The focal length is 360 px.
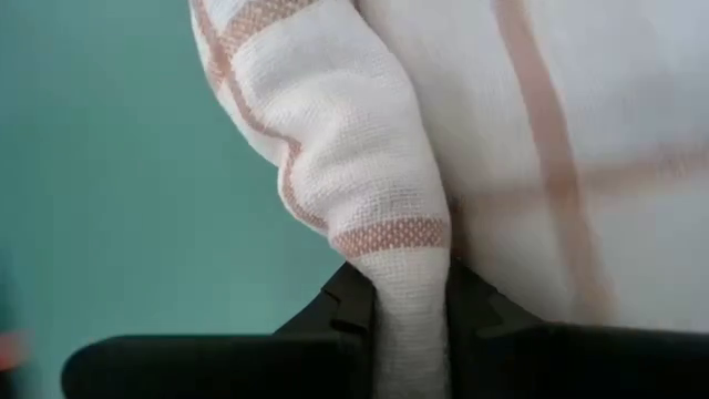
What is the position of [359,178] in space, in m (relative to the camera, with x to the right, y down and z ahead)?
(0.001, -0.005, 0.089)

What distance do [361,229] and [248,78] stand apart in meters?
0.057

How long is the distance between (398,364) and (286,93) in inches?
3.01

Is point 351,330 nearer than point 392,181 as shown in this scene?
Yes

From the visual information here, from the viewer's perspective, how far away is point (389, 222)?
8.5 cm

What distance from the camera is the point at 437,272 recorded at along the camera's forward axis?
0.271 feet

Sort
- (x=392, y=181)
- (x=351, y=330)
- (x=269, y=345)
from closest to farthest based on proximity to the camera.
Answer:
(x=269, y=345) < (x=351, y=330) < (x=392, y=181)

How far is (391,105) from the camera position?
9.8cm

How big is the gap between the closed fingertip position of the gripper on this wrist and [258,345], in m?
0.077

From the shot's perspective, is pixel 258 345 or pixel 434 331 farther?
pixel 434 331

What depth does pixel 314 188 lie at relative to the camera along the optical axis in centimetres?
9.3

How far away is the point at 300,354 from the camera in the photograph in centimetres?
3.5

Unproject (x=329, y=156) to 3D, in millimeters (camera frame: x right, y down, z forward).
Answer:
(-7, -11, 93)

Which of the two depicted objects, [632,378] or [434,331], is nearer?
[632,378]

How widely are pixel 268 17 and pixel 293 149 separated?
1.55 inches

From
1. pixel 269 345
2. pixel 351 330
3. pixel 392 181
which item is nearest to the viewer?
pixel 269 345

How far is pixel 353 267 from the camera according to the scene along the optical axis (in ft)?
0.287

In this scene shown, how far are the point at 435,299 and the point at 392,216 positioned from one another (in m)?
0.021

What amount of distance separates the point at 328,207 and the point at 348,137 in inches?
0.73

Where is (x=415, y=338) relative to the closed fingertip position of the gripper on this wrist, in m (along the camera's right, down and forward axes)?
(0.002, 0.012, -0.030)

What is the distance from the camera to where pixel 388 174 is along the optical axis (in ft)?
0.293

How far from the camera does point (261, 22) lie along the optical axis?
103mm

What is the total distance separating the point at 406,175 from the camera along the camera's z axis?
0.090 m

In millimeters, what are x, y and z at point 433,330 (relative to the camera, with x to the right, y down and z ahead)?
(17, 29, 80)
